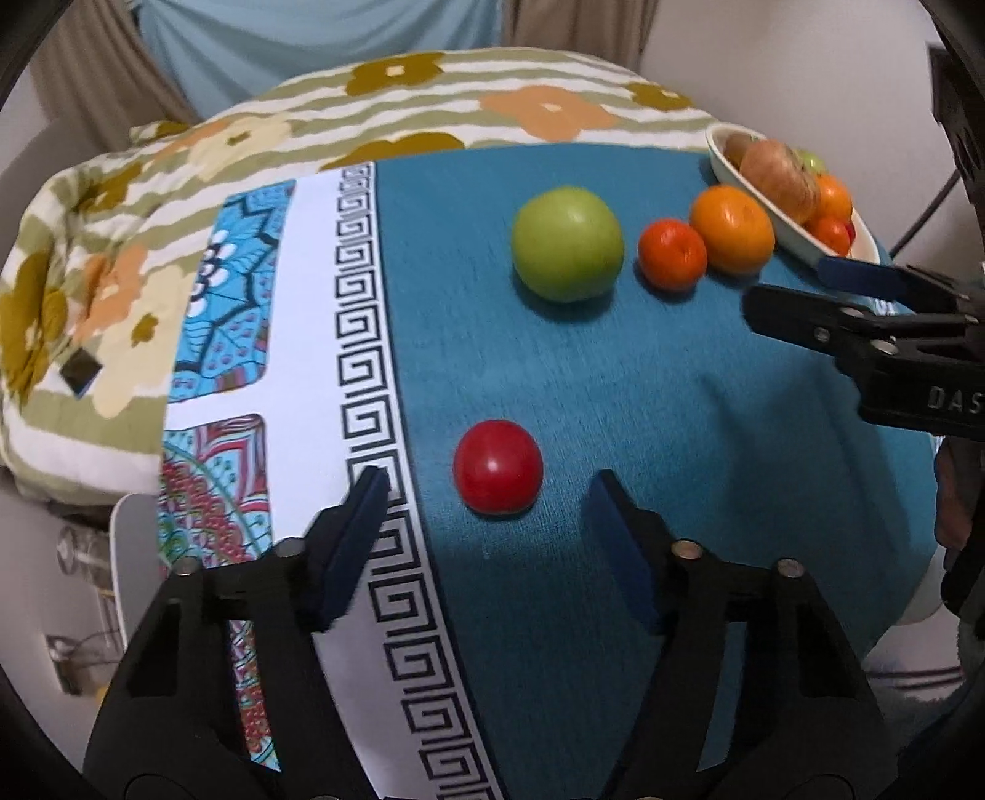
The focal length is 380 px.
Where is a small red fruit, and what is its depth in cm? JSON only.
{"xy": [497, 466], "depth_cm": 11.8}
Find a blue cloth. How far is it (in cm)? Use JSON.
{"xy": [708, 382], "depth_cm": 16.4}
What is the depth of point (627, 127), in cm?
64.1
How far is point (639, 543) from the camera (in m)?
0.076
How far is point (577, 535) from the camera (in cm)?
13.2
